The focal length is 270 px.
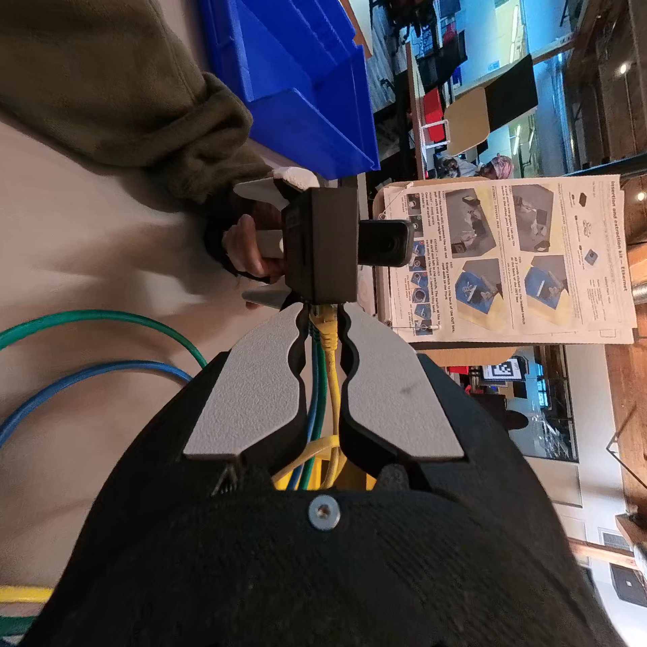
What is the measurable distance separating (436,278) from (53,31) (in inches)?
19.25

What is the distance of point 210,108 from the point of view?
203 millimetres

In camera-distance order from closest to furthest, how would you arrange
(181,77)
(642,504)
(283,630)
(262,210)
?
(283,630) < (181,77) < (262,210) < (642,504)

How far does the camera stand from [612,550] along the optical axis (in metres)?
4.753

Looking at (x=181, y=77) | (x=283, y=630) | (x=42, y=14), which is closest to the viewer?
(x=283, y=630)

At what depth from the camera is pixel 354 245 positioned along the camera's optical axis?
12.6cm

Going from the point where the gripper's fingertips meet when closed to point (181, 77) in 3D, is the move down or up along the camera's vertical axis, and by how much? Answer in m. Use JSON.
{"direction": "up", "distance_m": 0.165}

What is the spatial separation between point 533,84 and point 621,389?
20.126 ft

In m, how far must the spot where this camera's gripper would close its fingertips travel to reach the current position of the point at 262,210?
0.161

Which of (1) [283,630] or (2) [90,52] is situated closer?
(1) [283,630]

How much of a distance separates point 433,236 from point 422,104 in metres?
2.139

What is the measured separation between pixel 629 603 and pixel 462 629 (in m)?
8.668

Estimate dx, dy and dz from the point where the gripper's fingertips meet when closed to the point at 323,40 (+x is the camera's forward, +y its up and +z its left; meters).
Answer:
(0.304, 0.460, 0.000)

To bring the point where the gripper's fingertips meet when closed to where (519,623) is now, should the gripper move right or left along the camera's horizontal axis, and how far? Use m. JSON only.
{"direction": "right", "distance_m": 0.028}

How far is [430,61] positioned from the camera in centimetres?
350.0

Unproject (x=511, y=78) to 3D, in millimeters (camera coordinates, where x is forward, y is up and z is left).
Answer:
(1511, 1367, -1046)

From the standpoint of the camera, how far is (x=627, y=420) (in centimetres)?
485.6

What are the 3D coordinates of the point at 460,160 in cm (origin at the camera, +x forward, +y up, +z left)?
(224.3, 134.4, -113.2)

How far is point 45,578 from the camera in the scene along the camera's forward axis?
0.167 metres

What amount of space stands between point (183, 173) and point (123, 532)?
250 millimetres

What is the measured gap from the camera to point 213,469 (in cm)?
6.1

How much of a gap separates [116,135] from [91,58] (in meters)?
0.041

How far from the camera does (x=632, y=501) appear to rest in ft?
15.793

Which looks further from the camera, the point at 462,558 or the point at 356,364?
the point at 356,364

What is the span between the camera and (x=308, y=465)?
0.152m

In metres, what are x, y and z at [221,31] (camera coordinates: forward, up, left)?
(0.287, 0.309, 0.107)

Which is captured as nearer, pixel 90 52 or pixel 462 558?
pixel 462 558
